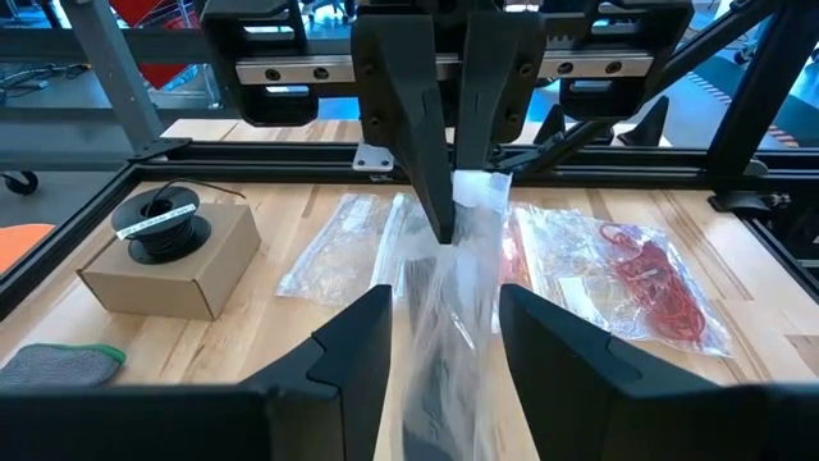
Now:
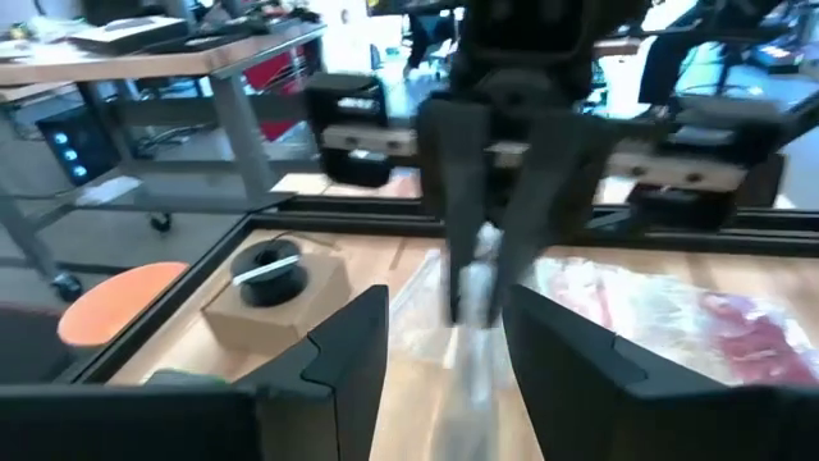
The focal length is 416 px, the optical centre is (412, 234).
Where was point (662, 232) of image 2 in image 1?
[566, 170]
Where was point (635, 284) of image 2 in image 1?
[544, 219]
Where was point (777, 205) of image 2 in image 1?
[661, 144]
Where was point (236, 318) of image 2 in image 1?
[123, 277]
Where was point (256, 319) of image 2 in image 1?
[149, 277]
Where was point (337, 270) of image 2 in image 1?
[242, 220]
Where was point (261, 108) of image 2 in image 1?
[139, 48]
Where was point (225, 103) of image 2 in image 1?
[90, 34]
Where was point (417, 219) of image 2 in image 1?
[330, 164]
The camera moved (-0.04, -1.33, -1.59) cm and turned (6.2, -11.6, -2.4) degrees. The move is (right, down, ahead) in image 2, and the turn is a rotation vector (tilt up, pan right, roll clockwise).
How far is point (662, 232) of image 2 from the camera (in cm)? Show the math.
Match in image 1: (566, 170)
Lens distortion: small
Corrected for the turn = (566, 170) rotated by (-6.2, 11.6, 2.4) degrees = (671, 220)
Shift in y = 220 - 232 = -12 px
Pixels from centre = 220 - 234 = -14 px
Depth = (focal length · move down - pixels from centre · move ahead) / shift = (416 · (-1.33) - (-14) · (-1.59)) / (-12) = (-553.28 - 22.26) / (-12) = -575.54 / (-12) = 48.0 cm
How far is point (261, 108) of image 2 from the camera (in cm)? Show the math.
Match in image 1: (139, 48)
Lens distortion: small
Corrected for the turn = (139, 48) rotated by (-6.2, 11.6, 2.4) degrees = (260, 107)
Shift in x = 260 - 261 = -1 px, too small to triangulate
Depth ≈ 183.1 cm
